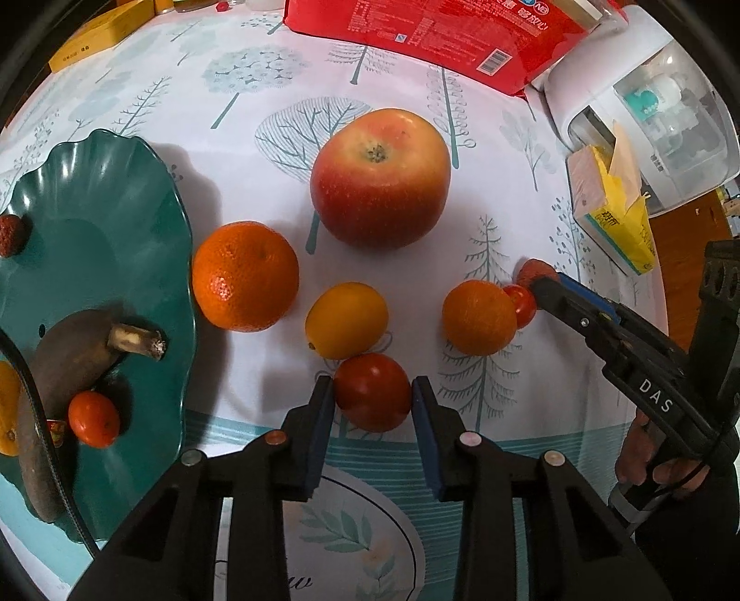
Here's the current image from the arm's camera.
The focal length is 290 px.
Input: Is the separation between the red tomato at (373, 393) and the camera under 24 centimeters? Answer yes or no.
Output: yes
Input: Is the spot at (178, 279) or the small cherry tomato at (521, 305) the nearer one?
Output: Should be the spot at (178, 279).
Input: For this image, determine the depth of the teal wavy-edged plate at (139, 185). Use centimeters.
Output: 9.9 centimeters or so.
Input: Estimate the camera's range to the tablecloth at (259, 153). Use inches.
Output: Looks like 5.5 inches.
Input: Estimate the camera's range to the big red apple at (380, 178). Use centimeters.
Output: Looks like 10.1 centimeters.
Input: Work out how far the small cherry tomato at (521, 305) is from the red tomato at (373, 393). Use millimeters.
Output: About 99 millimeters.
